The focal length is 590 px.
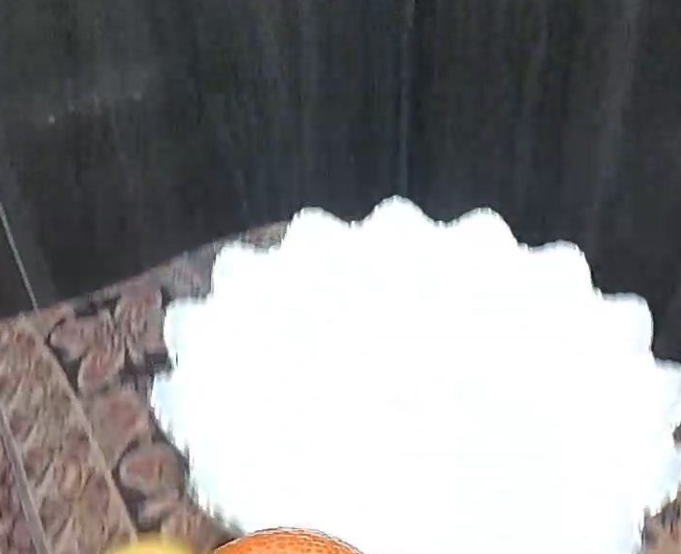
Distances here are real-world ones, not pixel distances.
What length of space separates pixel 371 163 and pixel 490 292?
328mm

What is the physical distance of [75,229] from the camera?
50.1cm

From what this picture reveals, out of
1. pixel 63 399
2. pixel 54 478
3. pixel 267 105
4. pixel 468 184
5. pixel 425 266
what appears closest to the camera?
pixel 54 478

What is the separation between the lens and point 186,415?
0.899 feet

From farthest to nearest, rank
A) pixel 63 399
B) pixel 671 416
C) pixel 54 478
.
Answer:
pixel 63 399 → pixel 54 478 → pixel 671 416

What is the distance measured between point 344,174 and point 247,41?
20.4 cm

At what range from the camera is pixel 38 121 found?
435 millimetres

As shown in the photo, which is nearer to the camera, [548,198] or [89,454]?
[89,454]

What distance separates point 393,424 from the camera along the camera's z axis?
333mm

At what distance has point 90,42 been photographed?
431 mm

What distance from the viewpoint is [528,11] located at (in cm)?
48.1

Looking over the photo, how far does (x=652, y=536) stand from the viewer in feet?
0.89

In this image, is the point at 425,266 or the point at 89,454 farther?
the point at 425,266

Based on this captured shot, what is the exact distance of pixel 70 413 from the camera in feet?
1.11

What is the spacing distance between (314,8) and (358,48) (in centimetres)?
7.2

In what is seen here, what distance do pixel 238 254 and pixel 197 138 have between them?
0.724 ft

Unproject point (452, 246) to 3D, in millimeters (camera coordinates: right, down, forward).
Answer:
(78, -23, 406)

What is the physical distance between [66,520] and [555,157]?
0.49m

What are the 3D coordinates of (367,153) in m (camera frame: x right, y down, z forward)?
(0.033, -0.145, 0.674)

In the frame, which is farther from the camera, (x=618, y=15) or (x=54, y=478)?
(x=618, y=15)

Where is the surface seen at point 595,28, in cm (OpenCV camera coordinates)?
(21.1, -22.1, 43.2)

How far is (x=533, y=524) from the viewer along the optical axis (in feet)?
0.89

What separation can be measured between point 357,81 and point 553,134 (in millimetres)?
214
